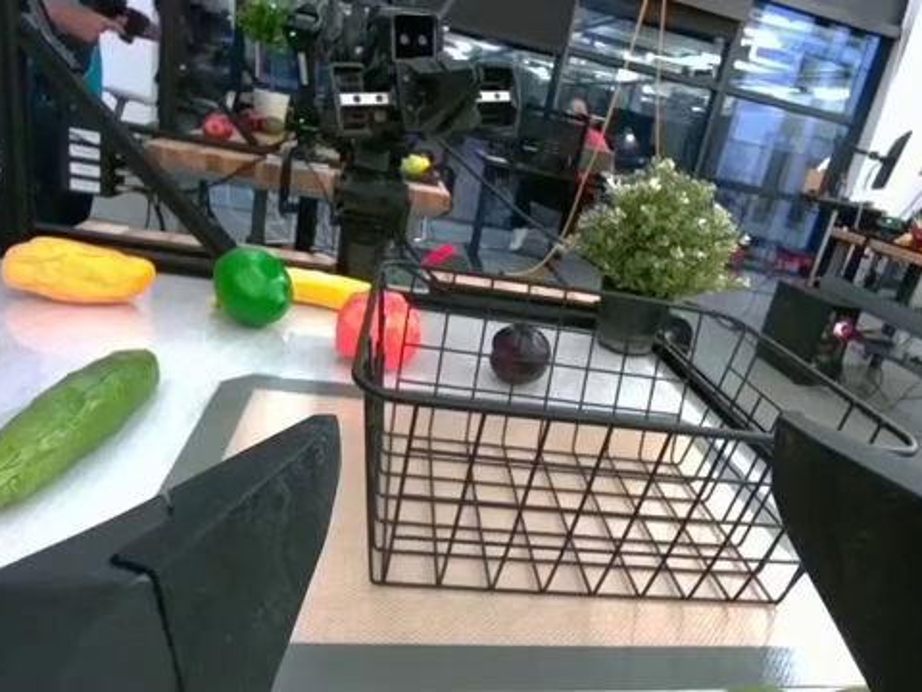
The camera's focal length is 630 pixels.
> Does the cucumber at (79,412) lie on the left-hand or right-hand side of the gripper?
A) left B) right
A)
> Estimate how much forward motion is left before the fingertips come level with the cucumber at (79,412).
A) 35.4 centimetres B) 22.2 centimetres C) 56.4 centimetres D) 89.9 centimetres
B)
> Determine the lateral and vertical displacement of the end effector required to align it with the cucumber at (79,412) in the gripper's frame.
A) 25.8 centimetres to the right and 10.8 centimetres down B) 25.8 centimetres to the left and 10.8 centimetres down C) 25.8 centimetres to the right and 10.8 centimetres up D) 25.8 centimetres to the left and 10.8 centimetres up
B)
